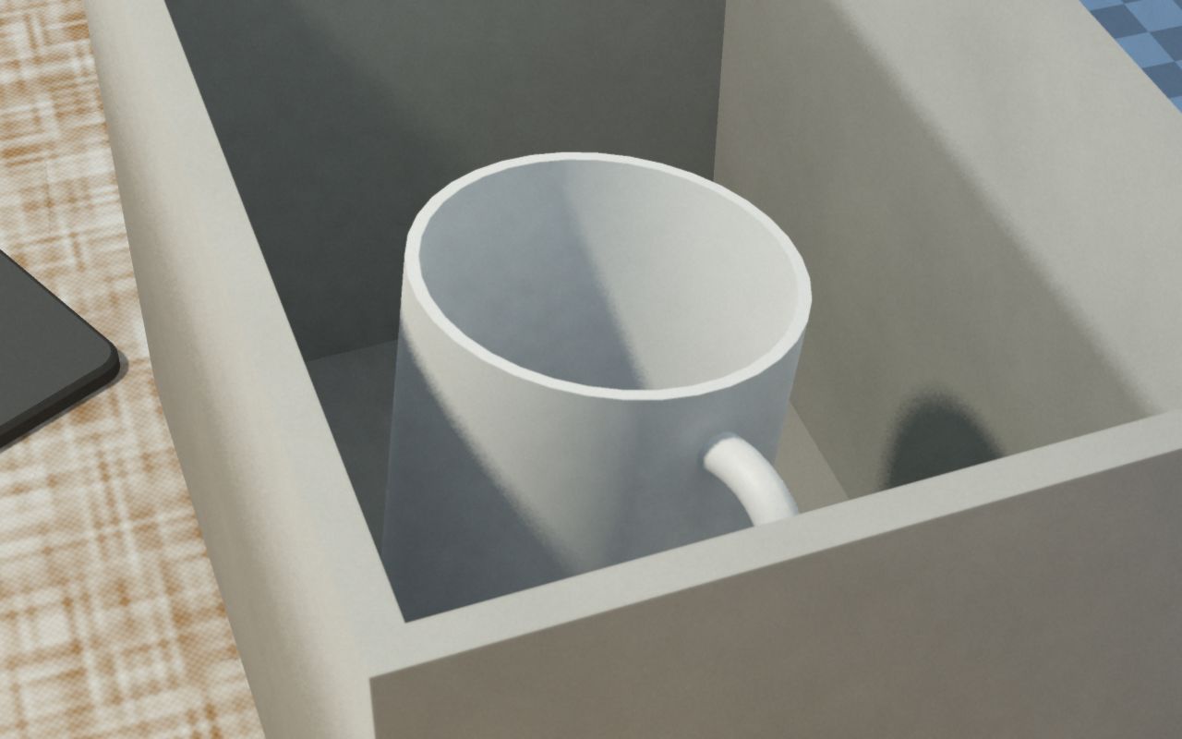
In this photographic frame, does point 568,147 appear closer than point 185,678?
No

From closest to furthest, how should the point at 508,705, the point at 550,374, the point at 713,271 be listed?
the point at 508,705, the point at 713,271, the point at 550,374

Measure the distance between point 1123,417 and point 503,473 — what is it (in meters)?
0.142

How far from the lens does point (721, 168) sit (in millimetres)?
691

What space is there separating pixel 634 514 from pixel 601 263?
0.287ft

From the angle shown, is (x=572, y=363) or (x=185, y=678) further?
(x=185, y=678)

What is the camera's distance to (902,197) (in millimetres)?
561

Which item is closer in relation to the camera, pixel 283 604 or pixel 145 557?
pixel 283 604

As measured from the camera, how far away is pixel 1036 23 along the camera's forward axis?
1.546 feet

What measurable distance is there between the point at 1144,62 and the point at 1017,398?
1.780 meters

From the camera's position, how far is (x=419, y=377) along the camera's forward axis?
46.2 cm

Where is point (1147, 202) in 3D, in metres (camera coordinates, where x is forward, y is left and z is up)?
(0.445, -0.118, 0.035)

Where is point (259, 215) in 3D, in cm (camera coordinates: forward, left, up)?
(64.3, 10.1, 4.7)

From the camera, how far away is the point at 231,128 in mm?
617

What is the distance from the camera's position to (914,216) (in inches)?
21.93

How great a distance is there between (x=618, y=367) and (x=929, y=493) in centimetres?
18.7

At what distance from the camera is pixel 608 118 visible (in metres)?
0.666

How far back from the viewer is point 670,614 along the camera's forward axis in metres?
0.351

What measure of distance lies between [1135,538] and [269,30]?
1.027ft

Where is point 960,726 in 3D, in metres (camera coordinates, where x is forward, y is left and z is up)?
(0.411, -0.072, -0.070)

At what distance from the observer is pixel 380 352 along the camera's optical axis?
2.282 ft

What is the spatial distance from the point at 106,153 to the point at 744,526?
1.232 feet

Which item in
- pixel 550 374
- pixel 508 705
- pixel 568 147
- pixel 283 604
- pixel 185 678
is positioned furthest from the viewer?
pixel 568 147
